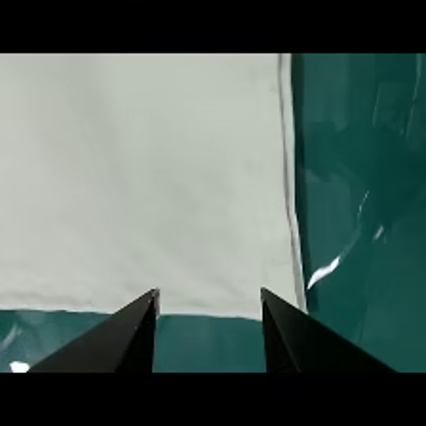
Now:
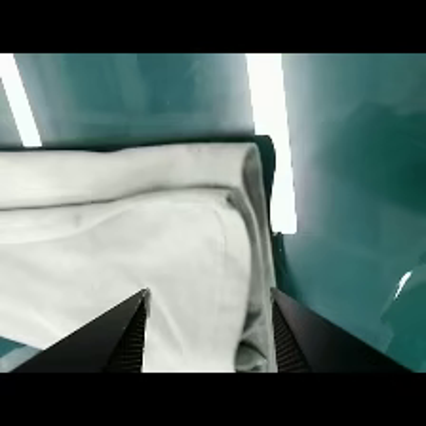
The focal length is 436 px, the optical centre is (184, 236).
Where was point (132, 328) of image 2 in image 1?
on the gripper
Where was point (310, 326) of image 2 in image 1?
on the gripper
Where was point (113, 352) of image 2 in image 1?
on the gripper
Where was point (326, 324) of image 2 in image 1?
on the gripper
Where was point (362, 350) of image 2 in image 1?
on the gripper
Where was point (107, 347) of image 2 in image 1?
on the gripper
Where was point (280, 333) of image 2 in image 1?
on the gripper
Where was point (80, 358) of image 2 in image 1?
on the gripper
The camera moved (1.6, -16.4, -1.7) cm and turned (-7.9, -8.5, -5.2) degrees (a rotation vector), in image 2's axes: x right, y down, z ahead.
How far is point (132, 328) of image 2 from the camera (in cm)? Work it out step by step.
In image 1: it moves with the camera, so can't triangulate
Depth by eye ≈ 14.3 cm
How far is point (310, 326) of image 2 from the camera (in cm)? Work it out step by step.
In image 1: it moves with the camera, so can't triangulate
Depth by eye ≈ 12.9 cm
